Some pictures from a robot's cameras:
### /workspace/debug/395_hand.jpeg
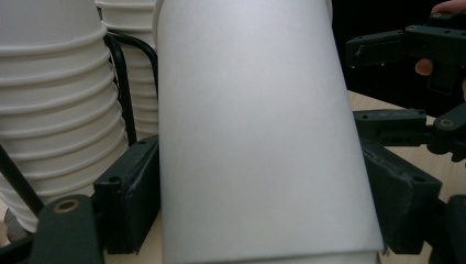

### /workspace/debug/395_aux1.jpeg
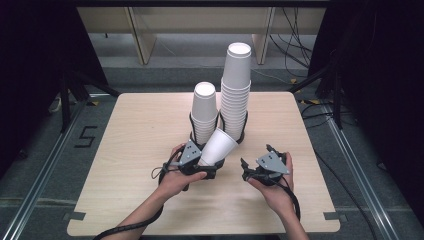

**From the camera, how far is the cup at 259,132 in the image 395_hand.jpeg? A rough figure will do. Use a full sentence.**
From where the picture was taken, the cup at 259,132 in the image 395_hand.jpeg is about 0.06 m away.

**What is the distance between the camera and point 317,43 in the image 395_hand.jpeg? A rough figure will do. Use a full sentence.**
Measured from the camera, point 317,43 in the image 395_hand.jpeg is 0.07 m away.

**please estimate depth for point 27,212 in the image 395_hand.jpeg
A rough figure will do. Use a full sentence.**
From where the picture was taken, point 27,212 in the image 395_hand.jpeg is about 0.15 m away.

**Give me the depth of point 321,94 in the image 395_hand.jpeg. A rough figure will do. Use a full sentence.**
The range from the camera to point 321,94 in the image 395_hand.jpeg is 0.07 m.

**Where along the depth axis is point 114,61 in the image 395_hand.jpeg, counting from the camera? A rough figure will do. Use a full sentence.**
The distance from the camera to point 114,61 in the image 395_hand.jpeg is 0.15 m.

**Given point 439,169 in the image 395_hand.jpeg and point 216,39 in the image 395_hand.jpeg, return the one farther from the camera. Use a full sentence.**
Between point 439,169 in the image 395_hand.jpeg and point 216,39 in the image 395_hand.jpeg, the one lying at greater depth is point 439,169 in the image 395_hand.jpeg.

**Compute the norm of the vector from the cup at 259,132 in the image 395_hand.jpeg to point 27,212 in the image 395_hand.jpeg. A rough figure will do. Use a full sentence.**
The estimated distance from point 27,212 in the image 395_hand.jpeg to the cup at 259,132 in the image 395_hand.jpeg is 0.18 m.

